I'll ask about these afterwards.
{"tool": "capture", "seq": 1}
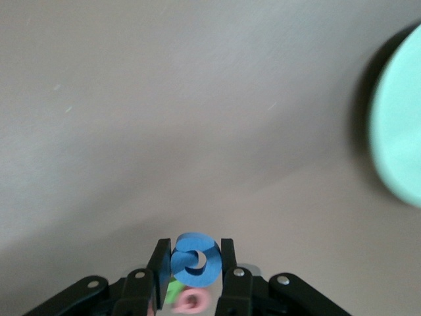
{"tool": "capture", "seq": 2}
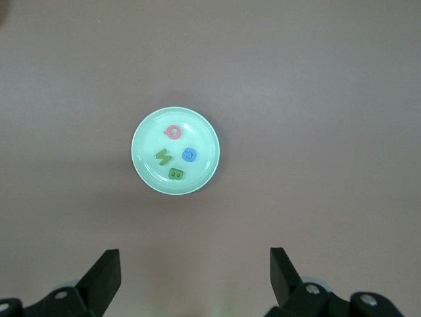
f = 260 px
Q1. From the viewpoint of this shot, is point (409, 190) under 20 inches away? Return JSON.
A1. {"estimate": false}

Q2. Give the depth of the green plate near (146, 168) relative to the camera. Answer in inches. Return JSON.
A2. {"estimate_in": 23.2}

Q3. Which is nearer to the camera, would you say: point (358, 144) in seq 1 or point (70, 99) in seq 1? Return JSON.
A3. {"estimate": "point (70, 99) in seq 1"}

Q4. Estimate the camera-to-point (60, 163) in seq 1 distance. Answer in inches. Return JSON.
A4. {"estimate_in": 9.2}

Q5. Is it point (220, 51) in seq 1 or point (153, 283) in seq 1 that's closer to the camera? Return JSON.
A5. {"estimate": "point (153, 283) in seq 1"}

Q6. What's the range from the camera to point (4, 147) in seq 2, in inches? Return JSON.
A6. {"estimate_in": 23.5}

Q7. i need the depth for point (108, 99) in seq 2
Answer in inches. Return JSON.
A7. {"estimate_in": 22.8}

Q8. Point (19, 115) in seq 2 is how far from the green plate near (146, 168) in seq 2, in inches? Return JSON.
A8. {"estimate_in": 12.6}

